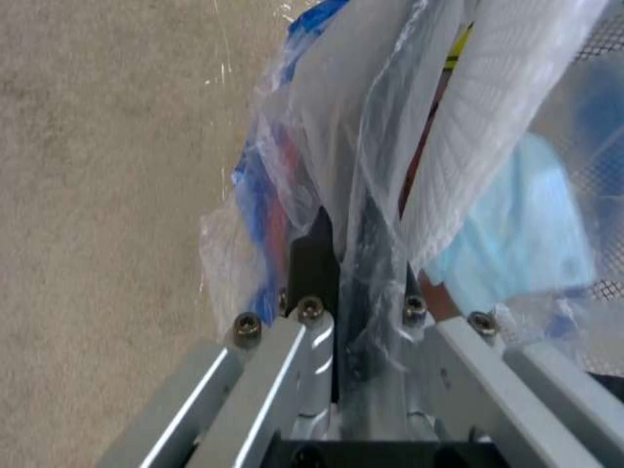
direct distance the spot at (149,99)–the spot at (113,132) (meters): 0.054
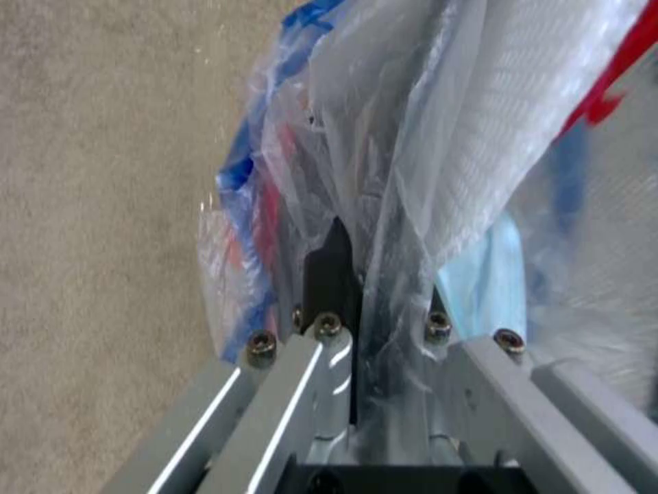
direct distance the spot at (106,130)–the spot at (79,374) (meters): 0.212
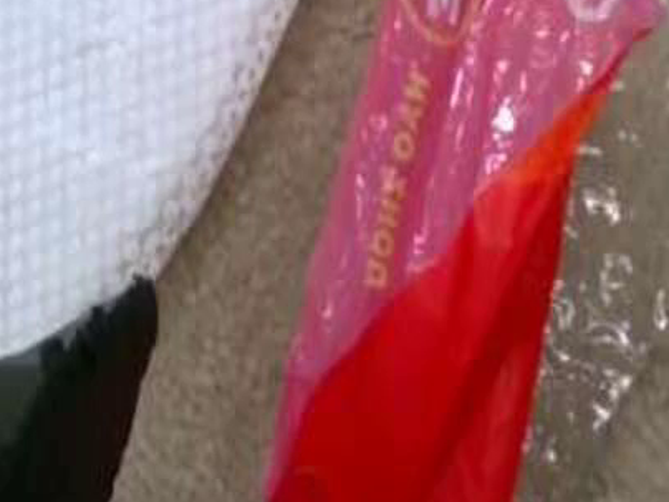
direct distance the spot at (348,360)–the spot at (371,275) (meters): 0.013
